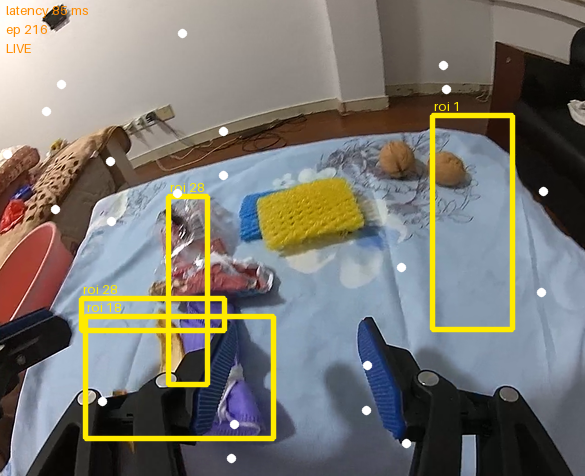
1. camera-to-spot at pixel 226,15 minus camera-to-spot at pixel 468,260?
98.6 centimeters
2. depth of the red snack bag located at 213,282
18.6 centimeters
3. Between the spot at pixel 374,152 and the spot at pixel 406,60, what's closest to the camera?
the spot at pixel 374,152
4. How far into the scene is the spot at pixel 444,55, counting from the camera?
147.4 centimeters
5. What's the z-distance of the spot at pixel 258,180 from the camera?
29.9 centimeters
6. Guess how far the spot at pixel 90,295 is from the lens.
23.9 centimeters
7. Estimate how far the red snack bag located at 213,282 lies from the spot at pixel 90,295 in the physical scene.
17.0 centimeters
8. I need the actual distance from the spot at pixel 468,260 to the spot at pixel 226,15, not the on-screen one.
165.3 centimeters
